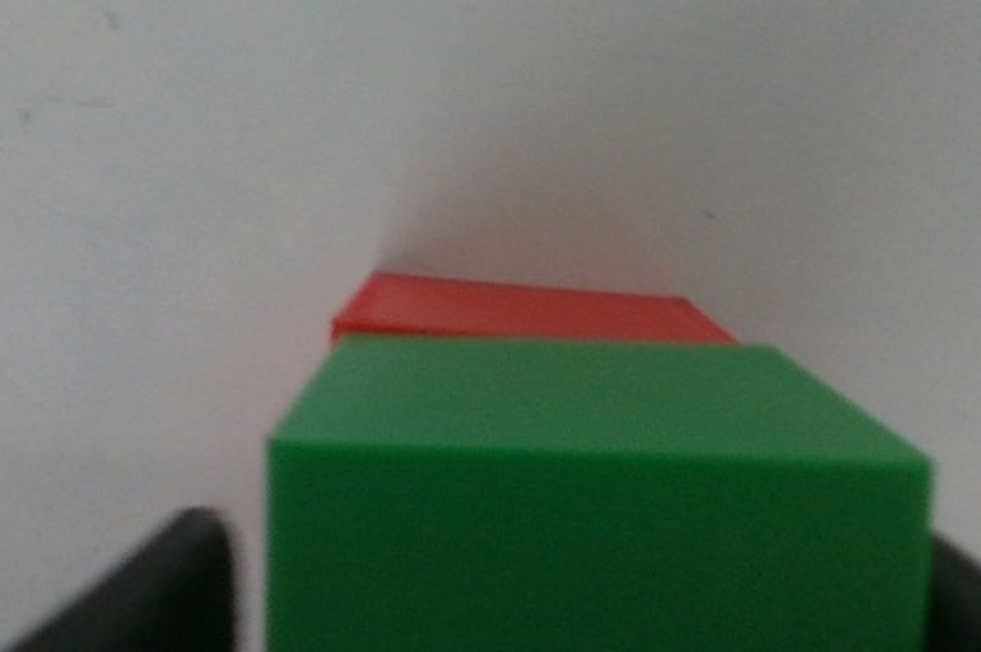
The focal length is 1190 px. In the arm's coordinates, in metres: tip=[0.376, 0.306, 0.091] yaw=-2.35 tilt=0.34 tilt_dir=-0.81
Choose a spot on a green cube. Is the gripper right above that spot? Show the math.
Green cube: at (600, 548)
Going straight down, the gripper lands at: (529, 611)
Offset right in the picture ≈ 0.004 m
Offset up in the picture ≈ 0.013 m
Picture right, in the arm's axes = (cos(yaw), sin(yaw)) = (cos(-2.35), sin(-2.35)) = (-0.703, -0.711)
Picture up, in the arm's axes = (-sin(yaw), cos(yaw)) = (0.711, -0.703)
Move = offset right × picture right + offset up × picture up = 0.004 × (-0.703, -0.711) + 0.013 × (0.711, -0.703) = (0.006, -0.012) m
Goal = tip + move = (0.376, 0.306) + (0.006, -0.012) = (0.382, 0.294) m
Distance to move = √(0.006² + (-0.012)²) = 0.013 m
Lined up (within 0.02 m)? 0.013 < 0.02, so yes
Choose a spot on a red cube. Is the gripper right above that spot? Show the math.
Red cube: at (527, 308)
Going straight down, the gripper lands at: (529, 611)
Offset right in the picture ≈ 0.003 m
Offset up in the picture ≈ 0.030 m
Picture right, in the arm's axes = (cos(yaw), sin(yaw)) = (cos(-2.35), sin(-2.35)) = (-0.703, -0.711)
Picture up, in the arm's axes = (-sin(yaw), cos(yaw)) = (0.711, -0.703)
Move = offset right × picture right + offset up × picture up = 0.003 × (-0.703, -0.711) + 0.030 × (0.711, -0.703) = (0.019, -0.023) m
Goal = tip + move = (0.376, 0.306) + (0.019, -0.023) = (0.395, 0.283) m
Distance to move = √(0.019² + (-0.023)²) = 0.030 m
Lined up (within 0.02 m)? 0.030 ≥ 0.02, so no
